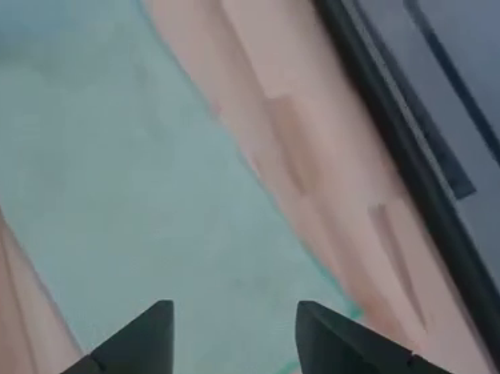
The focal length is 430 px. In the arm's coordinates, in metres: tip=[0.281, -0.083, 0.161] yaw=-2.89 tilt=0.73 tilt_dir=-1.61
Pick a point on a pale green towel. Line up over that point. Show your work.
Pale green towel: at (147, 224)
Spot straight below the gripper: (142, 362)
Offset right in the image ≈ -0.001 m
Offset up in the image ≈ 0.094 m
Image right, in the arm's axes = (cos(yaw), sin(yaw)) = (cos(-2.89), sin(-2.89)) = (-0.969, -0.249)
Image up, in the arm's axes = (-sin(yaw), cos(yaw)) = (0.249, -0.969)
Move = offset right × image right + offset up × image up = -0.001 × (-0.969, -0.249) + 0.094 × (0.249, -0.969) = (0.024, -0.091) m
Target = tip + move = (0.281, -0.083) + (0.024, -0.091) = (0.305, -0.174) m
Distance to move = √(0.024² + (-0.091)²) = 0.094 m
Lined up to begin with (within 0.02 m)? 0.094 ≥ 0.02, so no
